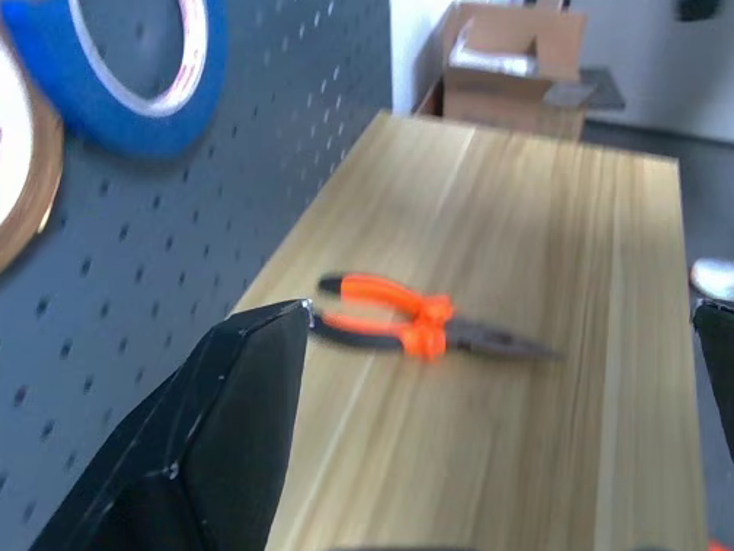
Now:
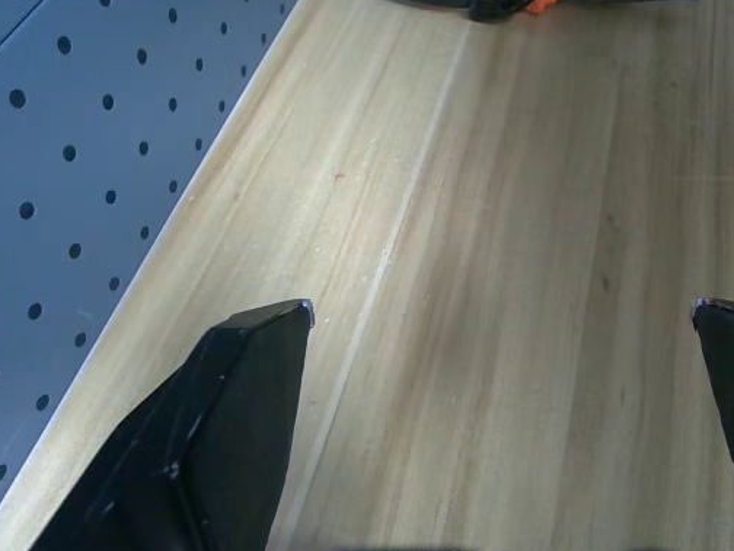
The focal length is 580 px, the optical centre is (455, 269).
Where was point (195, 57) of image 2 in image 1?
[105, 411]
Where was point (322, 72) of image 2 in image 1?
hidden
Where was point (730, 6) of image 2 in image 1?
[592, 364]
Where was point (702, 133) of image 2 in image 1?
[559, 496]
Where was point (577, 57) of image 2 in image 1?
[458, 406]
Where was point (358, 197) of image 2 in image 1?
hidden
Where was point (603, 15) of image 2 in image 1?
[486, 364]
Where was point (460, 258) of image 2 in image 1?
out of view
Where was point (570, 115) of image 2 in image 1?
[445, 469]
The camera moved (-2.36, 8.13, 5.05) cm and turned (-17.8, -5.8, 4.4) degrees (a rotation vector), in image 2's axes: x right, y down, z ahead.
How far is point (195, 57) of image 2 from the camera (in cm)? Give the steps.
Match in image 1: (105, 411)
Lens distortion: small
With the camera's turn undone = (105, 411) rotated by (17.8, 5.8, -4.4) degrees = (194, 248)
Parallax in y = 248 - 57 = 191 px
Pixels from centre = 248 - 269 = -21 px
Depth = (focal length × move down - pixels from centre × move ahead) / parallax = (580 × 8.13 - (-21) × 5.05) / 191 = (4715.4 - (-106.05)) / 191 = 4821.45 / 191 = 25.2 cm
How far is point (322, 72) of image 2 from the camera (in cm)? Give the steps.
Match in image 1: hidden, so can't triangulate
Depth by eye ≈ 30.2 cm
